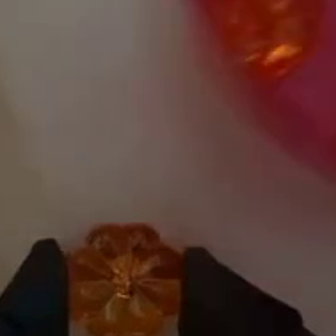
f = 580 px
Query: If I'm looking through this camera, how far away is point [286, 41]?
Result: Depth: 11.8 cm.
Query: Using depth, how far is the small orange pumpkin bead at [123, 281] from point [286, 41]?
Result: Straight line: 5.7 cm.
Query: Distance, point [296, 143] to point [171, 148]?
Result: Just about 2.5 cm.
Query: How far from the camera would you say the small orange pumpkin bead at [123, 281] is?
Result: That's 10.8 cm.
